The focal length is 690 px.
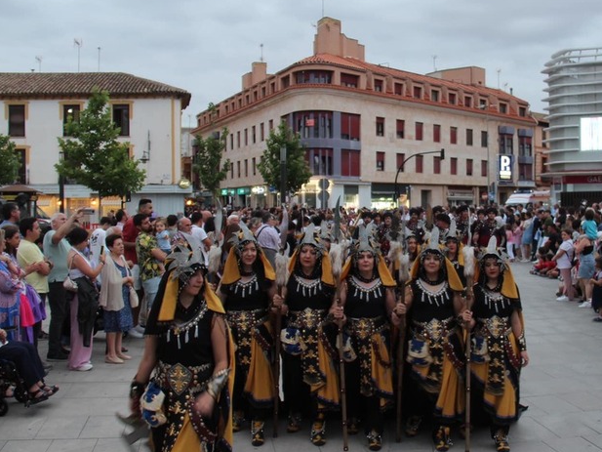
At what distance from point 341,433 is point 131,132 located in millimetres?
40689

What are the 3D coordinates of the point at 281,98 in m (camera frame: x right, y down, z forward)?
(-1.41, -9.57, 52.14)

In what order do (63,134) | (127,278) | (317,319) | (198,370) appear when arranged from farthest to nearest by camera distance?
(63,134) → (127,278) → (317,319) → (198,370)

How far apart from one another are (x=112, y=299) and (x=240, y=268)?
3.74 metres

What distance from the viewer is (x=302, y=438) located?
21.9ft

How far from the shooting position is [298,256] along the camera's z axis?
6.84 meters

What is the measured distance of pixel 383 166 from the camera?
5295 centimetres

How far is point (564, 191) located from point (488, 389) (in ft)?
83.3

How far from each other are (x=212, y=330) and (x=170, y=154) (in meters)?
41.3

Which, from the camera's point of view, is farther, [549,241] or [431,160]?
[431,160]

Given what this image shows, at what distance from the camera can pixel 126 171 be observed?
35.7 m

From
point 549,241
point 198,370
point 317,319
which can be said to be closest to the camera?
point 198,370

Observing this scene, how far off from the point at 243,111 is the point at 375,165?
14.1m

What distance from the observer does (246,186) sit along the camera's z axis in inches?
2346

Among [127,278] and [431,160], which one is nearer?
[127,278]

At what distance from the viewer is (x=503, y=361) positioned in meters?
6.21

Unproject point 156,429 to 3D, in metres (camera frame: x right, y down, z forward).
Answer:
(-0.95, 1.35, 4.69)

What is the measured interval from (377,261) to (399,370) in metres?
1.07

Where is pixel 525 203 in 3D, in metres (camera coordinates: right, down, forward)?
(14.03, -1.41, 41.94)

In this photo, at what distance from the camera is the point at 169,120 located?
4506 cm

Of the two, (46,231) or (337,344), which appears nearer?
(337,344)

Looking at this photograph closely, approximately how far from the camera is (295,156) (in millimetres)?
44148

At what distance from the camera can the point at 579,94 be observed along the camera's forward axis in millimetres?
27666
